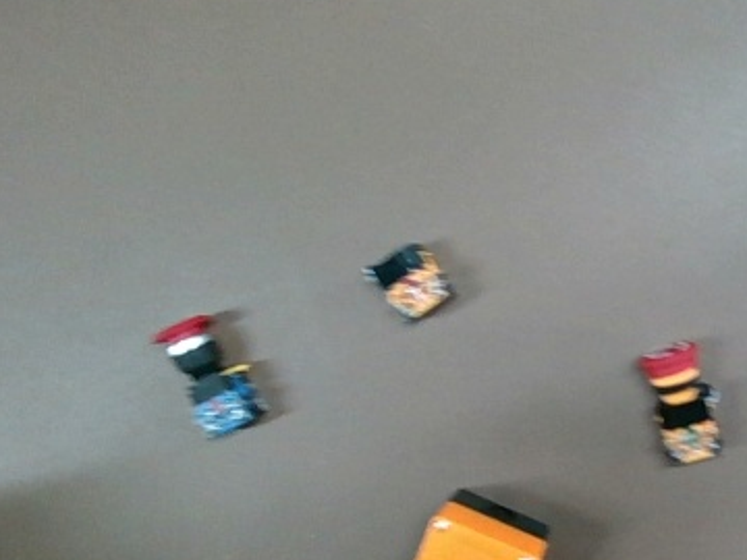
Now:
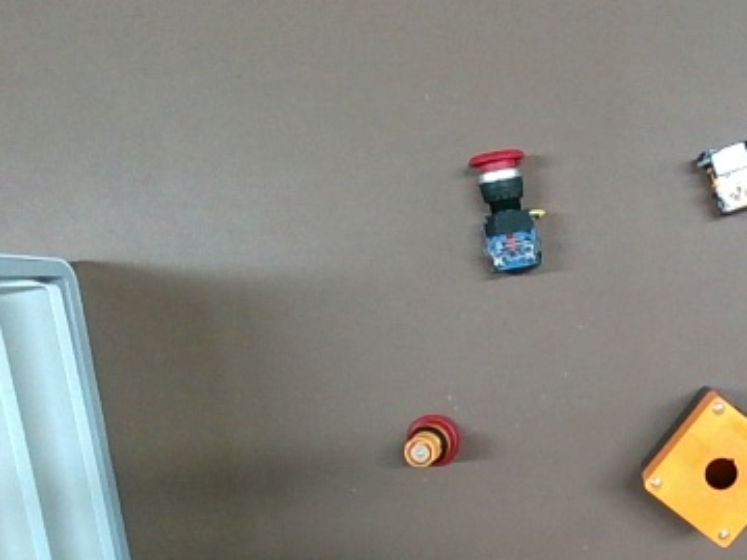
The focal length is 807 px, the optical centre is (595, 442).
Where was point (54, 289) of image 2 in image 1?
out of view
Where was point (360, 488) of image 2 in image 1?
out of view
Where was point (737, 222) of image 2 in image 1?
[435, 322]
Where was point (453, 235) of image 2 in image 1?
[179, 404]
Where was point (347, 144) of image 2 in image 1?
[56, 347]
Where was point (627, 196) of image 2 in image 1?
[323, 325]
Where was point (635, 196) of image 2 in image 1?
[331, 323]
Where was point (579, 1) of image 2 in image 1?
[216, 152]
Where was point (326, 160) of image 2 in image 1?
[43, 368]
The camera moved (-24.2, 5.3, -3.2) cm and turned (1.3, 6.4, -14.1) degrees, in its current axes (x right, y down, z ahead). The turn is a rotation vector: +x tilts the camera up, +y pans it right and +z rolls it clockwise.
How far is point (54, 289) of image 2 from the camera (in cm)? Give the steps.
Match in image 1: out of view, so can't triangulate
Estimated depth ~ 55.4 cm
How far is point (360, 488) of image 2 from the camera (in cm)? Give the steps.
Match in image 1: out of view, so can't triangulate
Estimated depth ~ 59.9 cm
